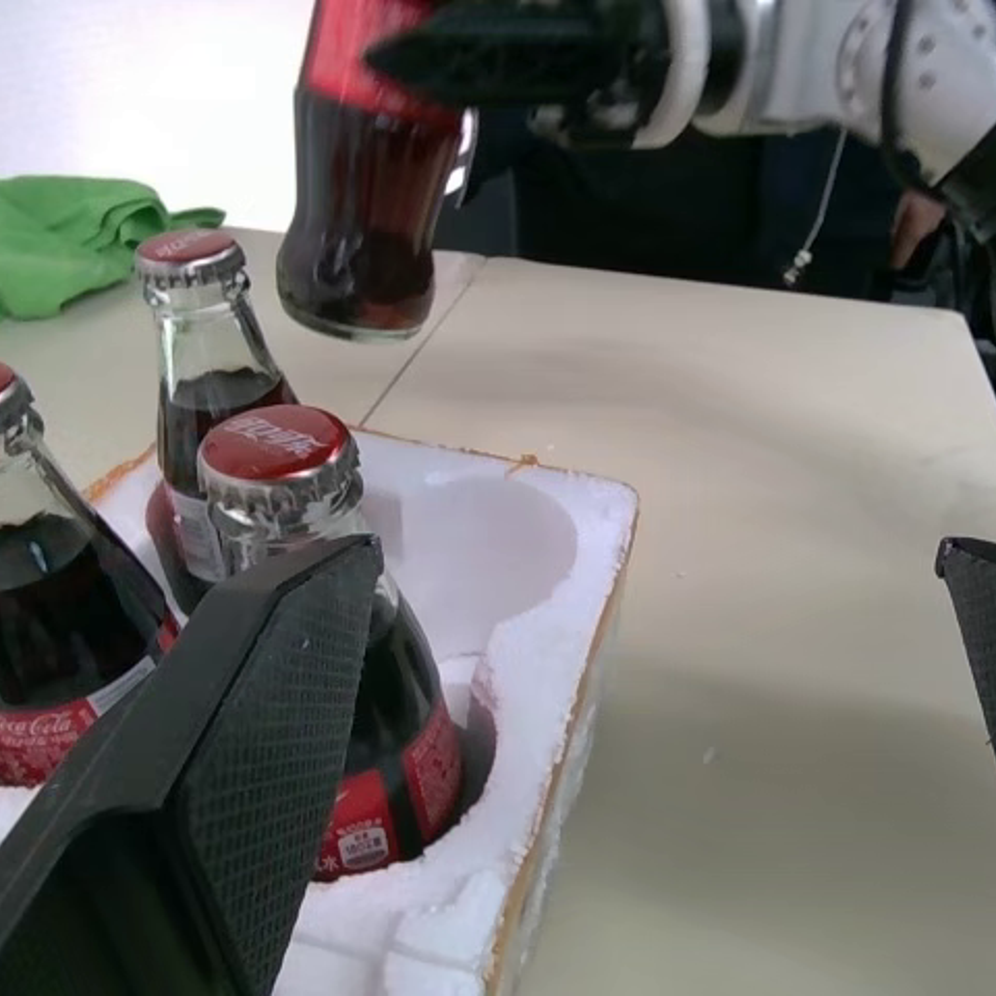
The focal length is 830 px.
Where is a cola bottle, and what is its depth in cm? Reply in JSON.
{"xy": [376, 150], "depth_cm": 25.5}
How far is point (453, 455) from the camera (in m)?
0.287
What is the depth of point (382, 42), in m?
0.232
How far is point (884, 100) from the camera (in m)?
0.274
